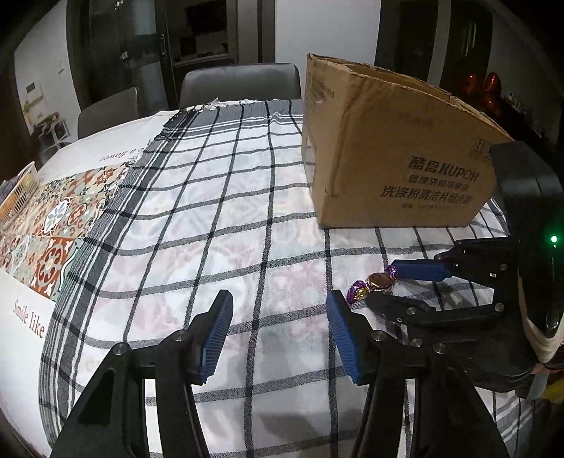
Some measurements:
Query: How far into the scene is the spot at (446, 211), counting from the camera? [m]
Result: roughly 0.20 m
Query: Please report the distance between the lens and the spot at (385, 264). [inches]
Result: roughly 8 in
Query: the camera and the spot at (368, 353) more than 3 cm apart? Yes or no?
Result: yes
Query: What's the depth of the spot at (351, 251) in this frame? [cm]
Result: roughly 20 cm
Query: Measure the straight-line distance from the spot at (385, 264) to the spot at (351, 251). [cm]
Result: roughly 4 cm
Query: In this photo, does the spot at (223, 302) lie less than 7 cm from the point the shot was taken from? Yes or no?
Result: no
